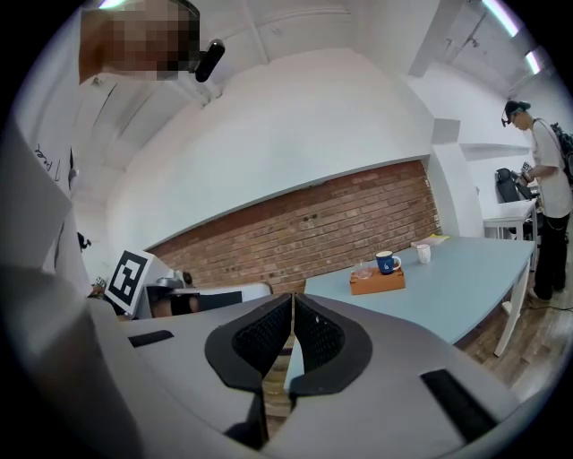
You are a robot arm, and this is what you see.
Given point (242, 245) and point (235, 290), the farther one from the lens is point (242, 245).
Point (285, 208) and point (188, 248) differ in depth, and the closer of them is point (285, 208).
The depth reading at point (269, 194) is 92cm.
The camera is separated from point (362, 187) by 94cm.
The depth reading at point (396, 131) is 75cm.
